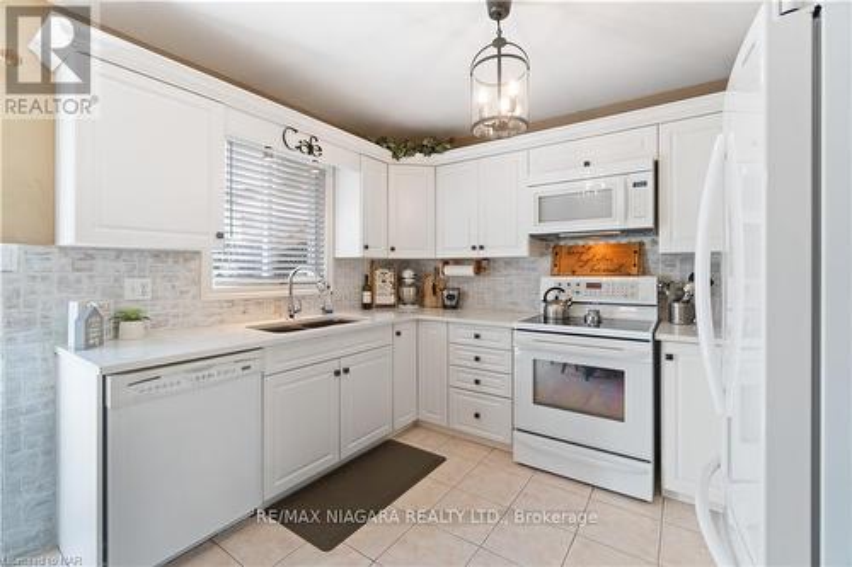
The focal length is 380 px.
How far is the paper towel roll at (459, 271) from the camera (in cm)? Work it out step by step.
Edges: (442, 270), (475, 271)
Actual span ≈ 28.6 cm
Span in the image = sqrt((475 - 442)^2 + (271 - 270)^2) = 33 px
Distance from the camera = focal length * actual span / span in the image = 380 * 28.6 / 33 = 329.3 cm
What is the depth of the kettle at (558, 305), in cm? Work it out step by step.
Edges: (556, 285), (556, 321)
Actual span ≈ 24.8 cm
Span in the image = 321 - 285 = 36 px
Distance from the camera = focal length * actual span / span in the image = 380 * 24.8 / 36 = 261.8 cm
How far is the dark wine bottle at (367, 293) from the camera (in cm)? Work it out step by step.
Edges: (365, 273), (367, 309)
Actual span ≈ 31.6 cm
Span in the image = sqrt((367 - 365)^2 + (309 - 273)^2) = 36 px
Distance from the camera = focal length * actual span / span in the image = 380 * 31.6 / 36 = 333.6 cm
